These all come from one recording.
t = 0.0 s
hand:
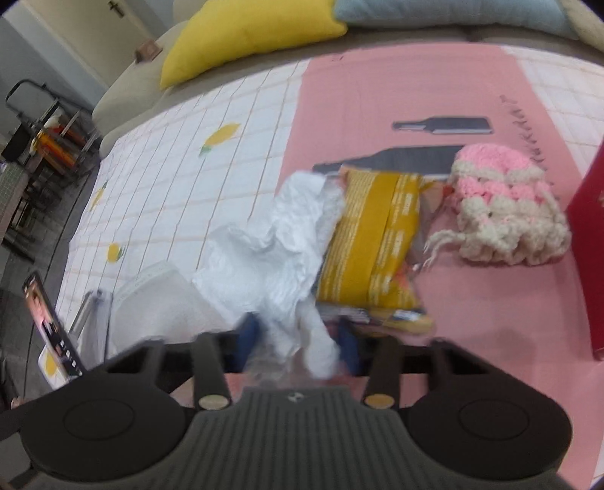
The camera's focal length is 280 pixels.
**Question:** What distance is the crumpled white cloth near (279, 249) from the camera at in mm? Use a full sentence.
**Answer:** The crumpled white cloth near (279, 249) appears at a camera distance of 127 mm.

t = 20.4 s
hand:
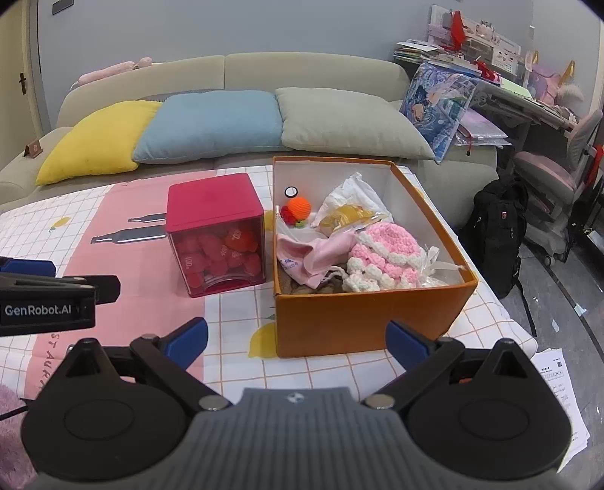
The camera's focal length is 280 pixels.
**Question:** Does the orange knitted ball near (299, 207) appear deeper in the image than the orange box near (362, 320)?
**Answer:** Yep.

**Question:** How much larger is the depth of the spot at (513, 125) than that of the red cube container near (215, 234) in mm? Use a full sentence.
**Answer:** With the red cube container near (215, 234) set to zero depth, the spot at (513, 125) sits at 942 mm.

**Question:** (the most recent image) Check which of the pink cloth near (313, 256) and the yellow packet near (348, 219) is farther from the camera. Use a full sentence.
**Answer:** As for the pink cloth near (313, 256) and the yellow packet near (348, 219), the farther away is the yellow packet.

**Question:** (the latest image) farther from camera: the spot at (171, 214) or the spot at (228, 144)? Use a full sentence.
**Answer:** Of the two, the spot at (171, 214) and the spot at (228, 144), the farther is the spot at (228, 144).

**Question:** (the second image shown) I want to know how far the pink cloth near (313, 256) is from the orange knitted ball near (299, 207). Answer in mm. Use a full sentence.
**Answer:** The distance from the pink cloth near (313, 256) to the orange knitted ball near (299, 207) is 210 mm.

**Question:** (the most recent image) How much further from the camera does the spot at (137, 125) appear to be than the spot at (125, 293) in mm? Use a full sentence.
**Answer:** Relative to the spot at (125, 293), the spot at (137, 125) is further back by 332 mm.

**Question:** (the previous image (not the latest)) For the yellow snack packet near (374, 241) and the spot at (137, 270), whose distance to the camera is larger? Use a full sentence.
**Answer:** Of the yellow snack packet near (374, 241) and the spot at (137, 270), the camera is farther from the spot at (137, 270).

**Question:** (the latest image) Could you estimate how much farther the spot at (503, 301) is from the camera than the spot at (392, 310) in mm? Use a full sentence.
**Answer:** Taking the spot at (392, 310) as the reference, the spot at (503, 301) is farther away by 621 mm.

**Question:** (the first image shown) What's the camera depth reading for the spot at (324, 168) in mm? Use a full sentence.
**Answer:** Relative to the camera, the spot at (324, 168) sits at a depth of 250 mm.

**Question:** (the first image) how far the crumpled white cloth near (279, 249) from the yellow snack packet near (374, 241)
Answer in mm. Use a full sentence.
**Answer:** Between the crumpled white cloth near (279, 249) and the yellow snack packet near (374, 241), the distance is 56 mm.

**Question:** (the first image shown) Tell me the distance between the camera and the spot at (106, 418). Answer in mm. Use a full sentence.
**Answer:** Along the camera's viewing axis, the spot at (106, 418) is 43 mm out.

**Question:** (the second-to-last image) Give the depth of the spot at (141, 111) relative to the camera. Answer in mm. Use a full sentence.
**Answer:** From the lens, the spot at (141, 111) is about 626 mm away.

